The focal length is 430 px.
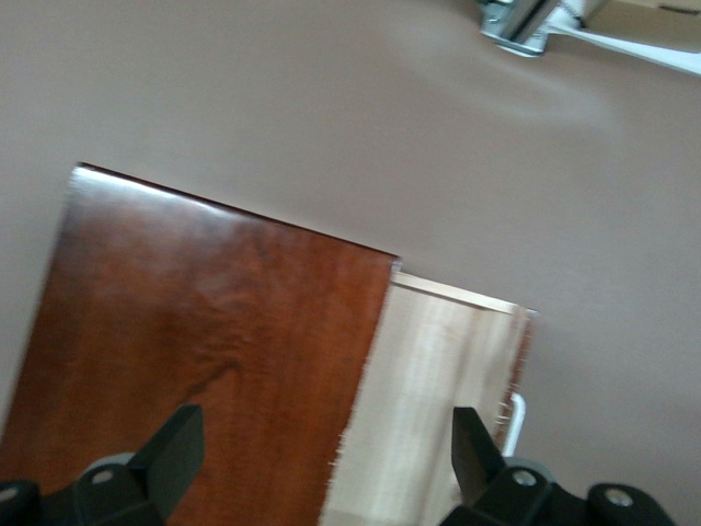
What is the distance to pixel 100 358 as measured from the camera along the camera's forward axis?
326mm

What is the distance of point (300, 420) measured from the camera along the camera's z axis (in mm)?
330

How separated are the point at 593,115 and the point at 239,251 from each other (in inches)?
19.44

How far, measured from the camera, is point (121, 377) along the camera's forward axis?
0.33m

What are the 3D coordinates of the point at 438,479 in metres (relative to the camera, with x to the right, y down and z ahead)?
(0.084, 0.208, 0.416)

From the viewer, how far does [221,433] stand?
12.97 inches

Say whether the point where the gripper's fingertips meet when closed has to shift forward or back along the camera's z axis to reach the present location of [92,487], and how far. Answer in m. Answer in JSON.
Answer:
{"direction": "back", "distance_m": 0.064}

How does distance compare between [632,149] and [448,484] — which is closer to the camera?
[448,484]

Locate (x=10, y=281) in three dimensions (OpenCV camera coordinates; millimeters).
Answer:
(-437, 17, 535)

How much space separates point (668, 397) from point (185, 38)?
778 millimetres

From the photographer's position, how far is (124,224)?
325 mm

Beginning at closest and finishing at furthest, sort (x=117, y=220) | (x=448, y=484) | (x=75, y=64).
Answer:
1. (x=117, y=220)
2. (x=448, y=484)
3. (x=75, y=64)

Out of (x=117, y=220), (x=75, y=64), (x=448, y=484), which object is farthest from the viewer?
(x=75, y=64)

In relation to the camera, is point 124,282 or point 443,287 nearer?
point 124,282

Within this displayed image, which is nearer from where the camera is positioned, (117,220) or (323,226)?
(117,220)

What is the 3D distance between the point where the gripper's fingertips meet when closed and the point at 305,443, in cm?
18.5

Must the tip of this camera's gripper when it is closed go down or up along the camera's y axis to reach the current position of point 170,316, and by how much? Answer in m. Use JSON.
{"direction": "up", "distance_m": 0.025}

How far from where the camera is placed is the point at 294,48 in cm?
53.6

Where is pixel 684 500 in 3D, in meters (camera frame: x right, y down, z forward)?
(0.434, 0.305, 0.556)

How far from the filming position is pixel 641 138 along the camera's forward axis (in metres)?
0.55

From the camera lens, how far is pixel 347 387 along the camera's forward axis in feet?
1.08

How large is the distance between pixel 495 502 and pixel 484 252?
0.48m

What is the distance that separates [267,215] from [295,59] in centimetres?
20.0

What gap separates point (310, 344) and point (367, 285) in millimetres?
64

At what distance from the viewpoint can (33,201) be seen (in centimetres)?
53.3

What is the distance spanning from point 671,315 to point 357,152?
464 mm

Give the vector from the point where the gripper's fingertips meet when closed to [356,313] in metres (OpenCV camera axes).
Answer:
(0.012, -0.026, 0.166)
